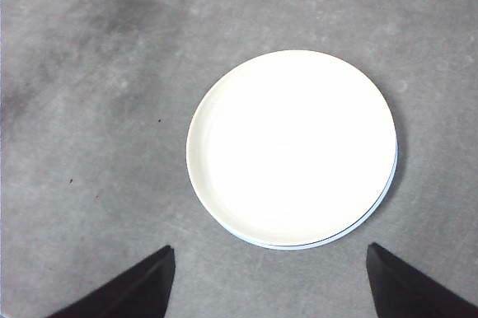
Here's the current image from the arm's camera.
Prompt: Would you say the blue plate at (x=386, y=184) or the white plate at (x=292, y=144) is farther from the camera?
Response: white plate

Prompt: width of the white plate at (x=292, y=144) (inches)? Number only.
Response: 8.2

